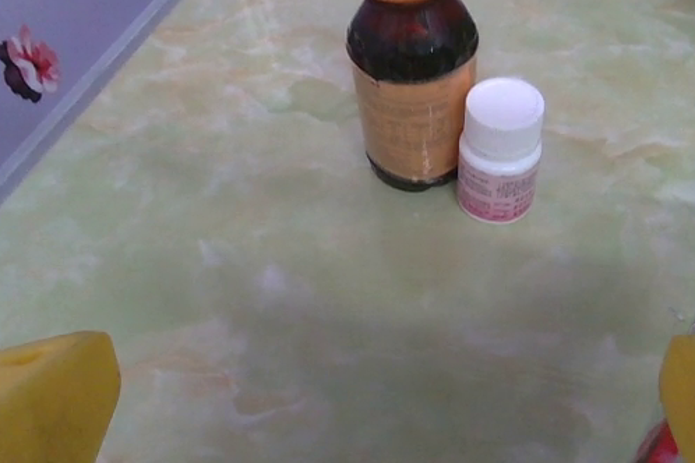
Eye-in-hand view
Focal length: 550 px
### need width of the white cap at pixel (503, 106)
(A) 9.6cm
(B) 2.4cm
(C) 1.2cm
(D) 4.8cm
(B)

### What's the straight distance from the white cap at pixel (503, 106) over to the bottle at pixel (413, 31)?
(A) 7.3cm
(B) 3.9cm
(B)

